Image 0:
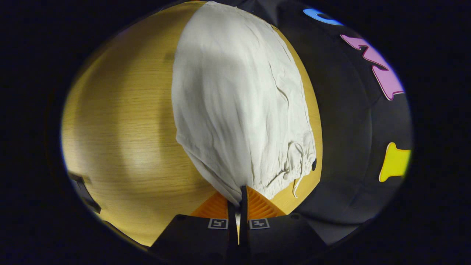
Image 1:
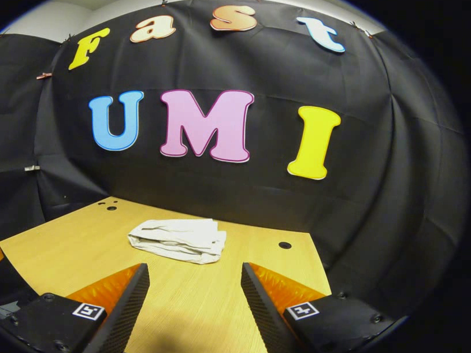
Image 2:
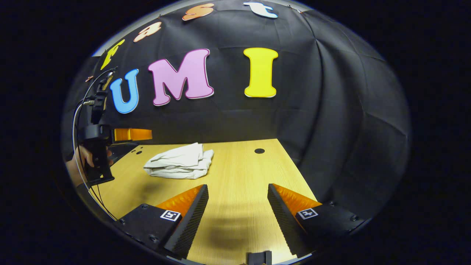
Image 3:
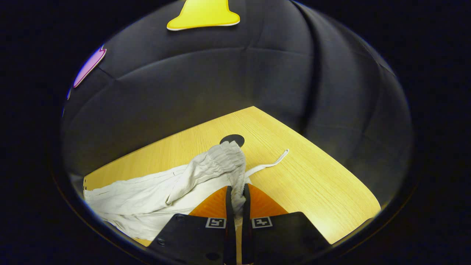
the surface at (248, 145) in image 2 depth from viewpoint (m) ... 0.68
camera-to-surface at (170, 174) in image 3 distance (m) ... 0.19
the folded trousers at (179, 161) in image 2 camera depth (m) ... 0.47
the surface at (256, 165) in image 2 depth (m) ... 0.50
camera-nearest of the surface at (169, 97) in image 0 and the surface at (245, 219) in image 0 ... surface at (245, 219) in image 0
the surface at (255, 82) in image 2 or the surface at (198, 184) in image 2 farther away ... surface at (255, 82) in image 2
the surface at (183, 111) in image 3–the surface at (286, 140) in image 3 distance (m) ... 0.28
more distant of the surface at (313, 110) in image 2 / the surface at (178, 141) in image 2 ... surface at (178, 141) in image 2
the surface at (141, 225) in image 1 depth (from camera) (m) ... 0.58
